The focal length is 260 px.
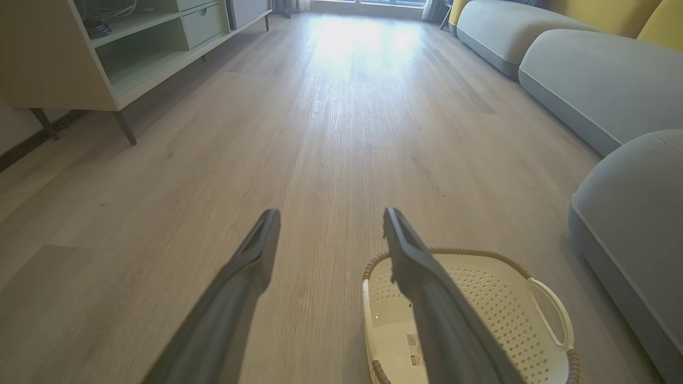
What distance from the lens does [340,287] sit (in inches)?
23.10

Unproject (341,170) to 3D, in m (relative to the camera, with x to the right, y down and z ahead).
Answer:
(0.007, -0.051, 0.907)

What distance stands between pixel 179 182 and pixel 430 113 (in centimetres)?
110.4

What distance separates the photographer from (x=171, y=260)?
624 mm

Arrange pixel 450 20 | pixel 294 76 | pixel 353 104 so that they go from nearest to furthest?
pixel 353 104 < pixel 294 76 < pixel 450 20

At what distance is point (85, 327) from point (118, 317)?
0.062m

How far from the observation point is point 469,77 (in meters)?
1.704

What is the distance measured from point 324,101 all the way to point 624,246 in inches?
46.64

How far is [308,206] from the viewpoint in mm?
771

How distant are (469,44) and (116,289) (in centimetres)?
270.1

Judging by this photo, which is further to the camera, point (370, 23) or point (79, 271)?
point (370, 23)

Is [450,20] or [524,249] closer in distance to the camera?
[524,249]

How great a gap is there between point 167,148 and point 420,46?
2.150 m

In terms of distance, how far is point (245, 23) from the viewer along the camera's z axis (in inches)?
69.56

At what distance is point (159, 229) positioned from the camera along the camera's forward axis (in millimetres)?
689

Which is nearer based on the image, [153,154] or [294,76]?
[153,154]

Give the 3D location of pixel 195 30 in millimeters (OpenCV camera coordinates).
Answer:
(-696, -754, 1245)

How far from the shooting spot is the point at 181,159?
920 mm

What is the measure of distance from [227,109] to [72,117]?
647mm

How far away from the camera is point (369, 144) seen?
3.405ft

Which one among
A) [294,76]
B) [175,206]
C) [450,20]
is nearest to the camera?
[175,206]

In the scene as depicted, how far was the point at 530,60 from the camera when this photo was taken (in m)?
1.446

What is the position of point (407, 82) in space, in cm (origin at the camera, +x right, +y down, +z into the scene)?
(41.0, -61.8, 157.1)
